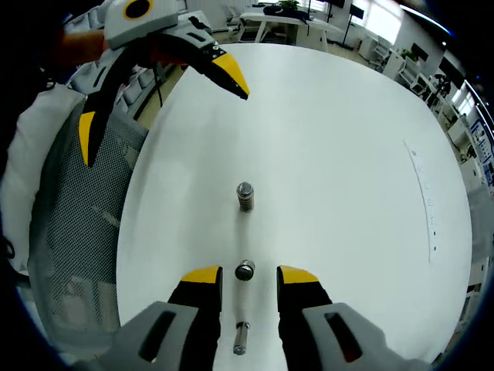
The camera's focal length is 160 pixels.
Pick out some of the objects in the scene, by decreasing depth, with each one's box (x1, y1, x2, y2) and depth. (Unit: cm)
1. white desk: [117, 44, 472, 370], 22.2 cm
2. metal bolt: [237, 182, 254, 213], 14.8 cm
3. metal bolt: [235, 260, 255, 281], 12.2 cm

